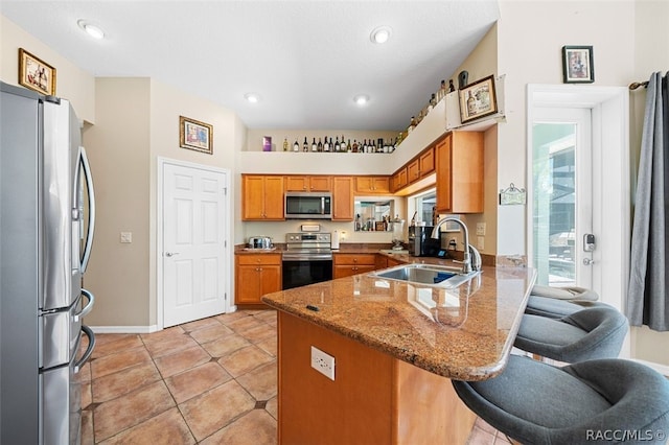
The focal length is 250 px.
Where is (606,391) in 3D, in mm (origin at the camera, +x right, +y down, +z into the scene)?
(762, 472, 686)

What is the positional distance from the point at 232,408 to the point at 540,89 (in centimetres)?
331

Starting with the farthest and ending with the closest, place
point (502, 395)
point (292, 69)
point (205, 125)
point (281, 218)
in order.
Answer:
point (281, 218)
point (205, 125)
point (292, 69)
point (502, 395)

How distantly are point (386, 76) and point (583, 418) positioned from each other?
2.97 meters

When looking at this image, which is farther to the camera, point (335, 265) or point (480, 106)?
point (335, 265)

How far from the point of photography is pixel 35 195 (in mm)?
996

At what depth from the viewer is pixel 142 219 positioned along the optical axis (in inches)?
110

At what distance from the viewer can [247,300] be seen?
3.52 metres

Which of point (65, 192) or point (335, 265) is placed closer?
point (65, 192)

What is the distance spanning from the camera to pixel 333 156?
3975 mm

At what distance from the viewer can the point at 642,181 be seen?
6.28ft

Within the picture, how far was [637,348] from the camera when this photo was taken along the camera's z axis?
2004 mm

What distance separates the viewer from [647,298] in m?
1.96

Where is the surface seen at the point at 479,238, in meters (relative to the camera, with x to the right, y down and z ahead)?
(1.30, 0.15, 2.21)

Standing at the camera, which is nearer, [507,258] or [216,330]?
[507,258]

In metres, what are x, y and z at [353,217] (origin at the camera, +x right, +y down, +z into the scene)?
(0.32, -0.08, 4.10)

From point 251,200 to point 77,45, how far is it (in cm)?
231

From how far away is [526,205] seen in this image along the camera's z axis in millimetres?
1961

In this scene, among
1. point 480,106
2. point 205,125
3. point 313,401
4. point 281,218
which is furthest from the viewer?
point 281,218

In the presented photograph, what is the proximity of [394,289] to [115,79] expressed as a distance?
3720mm

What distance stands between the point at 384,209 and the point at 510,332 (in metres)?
3.65

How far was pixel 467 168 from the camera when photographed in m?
2.15

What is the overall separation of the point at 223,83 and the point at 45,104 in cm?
217
